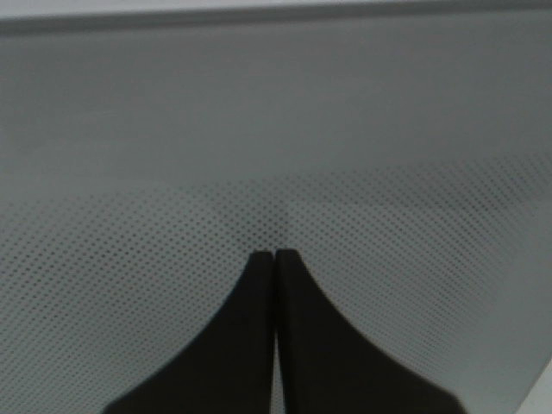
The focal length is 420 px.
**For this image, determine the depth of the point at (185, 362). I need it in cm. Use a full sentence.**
The point at (185, 362) has a depth from the camera of 7.0 centimeters.

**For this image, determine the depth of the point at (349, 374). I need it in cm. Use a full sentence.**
The point at (349, 374) has a depth from the camera of 6.4 centimeters.

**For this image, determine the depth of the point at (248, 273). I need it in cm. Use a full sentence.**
The point at (248, 273) has a depth from the camera of 10.3 centimeters.

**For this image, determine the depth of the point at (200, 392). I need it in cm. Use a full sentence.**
The point at (200, 392) has a depth from the camera of 6.0 centimeters.

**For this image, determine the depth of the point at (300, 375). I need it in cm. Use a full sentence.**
The point at (300, 375) has a depth from the camera of 6.5 centimeters.

